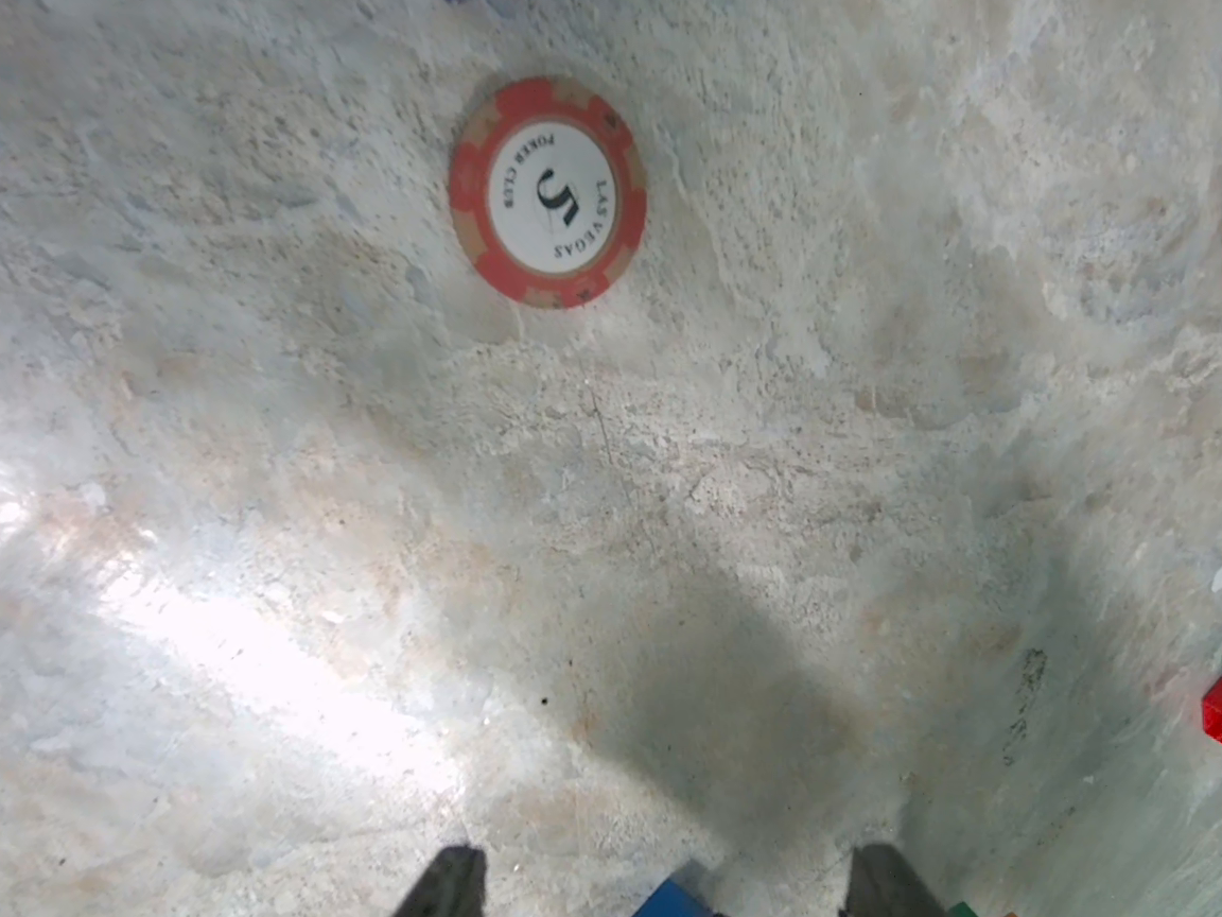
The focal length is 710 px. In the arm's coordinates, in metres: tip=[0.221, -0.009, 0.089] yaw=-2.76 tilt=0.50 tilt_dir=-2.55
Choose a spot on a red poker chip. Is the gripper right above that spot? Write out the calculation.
Red poker chip: at (546, 163)
Going straight down, the gripper lands at: (494, 581)
Offset right in the picture ≈ 0.016 m
Offset up in the picture ≈ 0.083 m
Picture right, in the arm's axes = (cos(yaw), sin(yaw)) = (cos(-2.76), sin(-2.76)) = (-0.928, -0.372)
Picture up, in the arm's axes = (-sin(yaw), cos(yaw)) = (0.372, -0.928)
Move = offset right · picture right + offset up · picture up = 0.016 · (-0.928, -0.372) + 0.083 · (0.372, -0.928) = (0.016, -0.083) m
New position = tip + move = (0.221, -0.009) + (0.016, -0.083) = (0.237, -0.092) m
Distance to move = √(0.016² + (-0.083)²) = 0.085 m
Lined up (within 0.02 m)? 0.085 ≥ 0.02, so no
